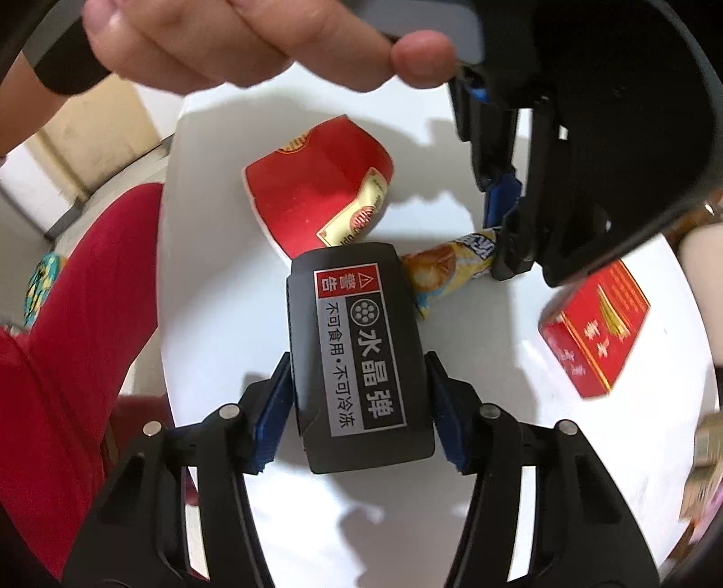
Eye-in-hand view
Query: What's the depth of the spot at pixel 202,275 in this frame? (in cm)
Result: Depth: 14.9 centimeters.
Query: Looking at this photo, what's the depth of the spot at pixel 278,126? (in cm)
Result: Maybe 20.6 centimeters.
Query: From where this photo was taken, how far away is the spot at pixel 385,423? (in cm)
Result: Its depth is about 8.8 centimeters.
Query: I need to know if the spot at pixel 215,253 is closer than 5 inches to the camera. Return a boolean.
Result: False
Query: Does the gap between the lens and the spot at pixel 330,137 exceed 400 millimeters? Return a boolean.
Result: False
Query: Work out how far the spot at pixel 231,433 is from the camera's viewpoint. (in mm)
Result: I'd say 65 millimeters.
